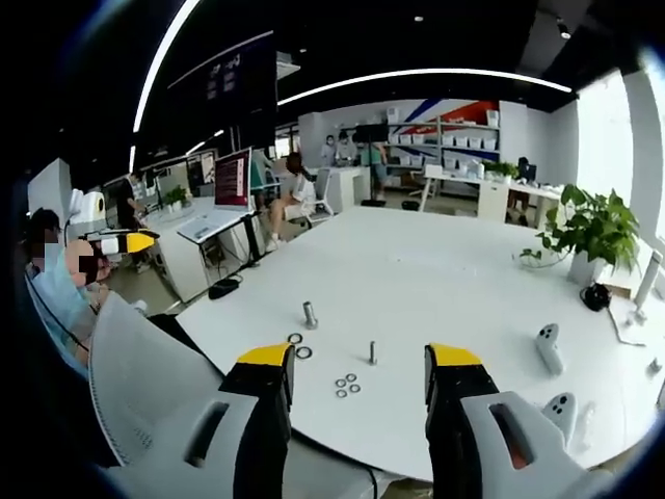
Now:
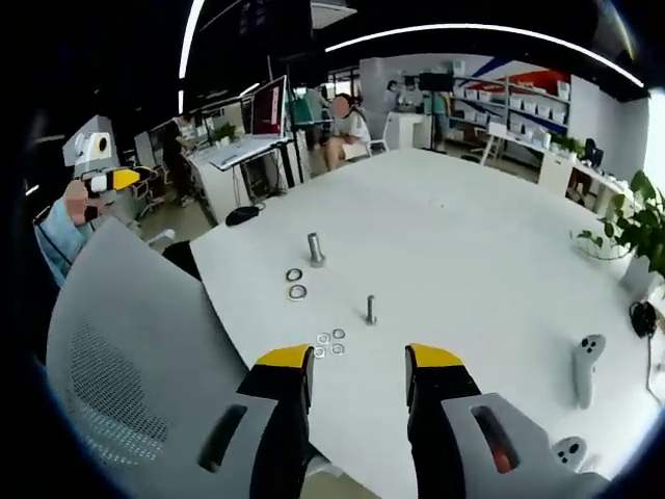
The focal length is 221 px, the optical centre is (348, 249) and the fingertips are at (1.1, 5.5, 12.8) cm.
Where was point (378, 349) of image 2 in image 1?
[386, 382]
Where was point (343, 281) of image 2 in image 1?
[340, 335]
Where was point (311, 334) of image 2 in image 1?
[330, 382]
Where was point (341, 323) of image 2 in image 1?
[350, 369]
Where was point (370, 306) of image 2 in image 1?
[372, 350]
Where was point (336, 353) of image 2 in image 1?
[354, 392]
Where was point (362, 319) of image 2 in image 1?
[365, 362]
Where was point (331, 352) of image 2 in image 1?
[350, 393]
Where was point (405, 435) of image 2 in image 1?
[423, 434]
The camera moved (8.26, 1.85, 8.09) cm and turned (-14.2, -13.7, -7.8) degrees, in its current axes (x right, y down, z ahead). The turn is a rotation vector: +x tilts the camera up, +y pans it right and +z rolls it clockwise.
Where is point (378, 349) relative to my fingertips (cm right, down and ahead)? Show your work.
Same point in image 1: (386, 382)
Lens distortion: large, but it mostly cancels out here
Without the rotation = (386, 382) rotated by (14.2, 13.7, 7.8) degrees = (422, 328)
Shift in x = 422 - 378 = 44 px
Pixels from centre = 422 - 348 = 74 px
Depth = (focal length × move right - pixels from centre × move ahead) / shift = (221 × 8.26 - 74 × 8.09) / 44 = (1825.46 - 598.66) / 44 = 1226.8 / 44 = 27.9 cm
Right of the camera ≈ 4.2 cm
Down from the camera ≈ 13.8 cm
From the fingertips = (right, down, depth) - fingertips = (4.2, 13.8, 27.9) - (1.1, 5.5, 12.8) = (3.1, 8.3, 15.1) cm
Would closing now pinch that exact spot? no
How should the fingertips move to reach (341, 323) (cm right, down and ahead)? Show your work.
Same point in image 1: (350, 369)
Lens distortion: large, but it mostly cancels out here
Without the rotation = (350, 369) rotated by (14.2, 13.7, 7.8) degrees = (389, 310)
Shift in x = 389 - 341 = 48 px
Pixels from centre = 389 - 348 = 41 px
Depth = (focal length × move right - pixels from centre × move ahead) / shift = (221 × 8.26 - 41 × 8.09) / 48 = (1825.46 - 331.69) / 48 = 1493.77 / 48 = 31.1 cm
Right of the camera ≈ -1.0 cm
Down from the camera ≈ 10.9 cm
From the fingertips = (right, down, depth) - fingertips = (-1.0, 10.9, 31.1) - (1.1, 5.5, 12.8) = (-2.1, 5.4, 18.3) cm
Would closing now pinch that exact spot? no
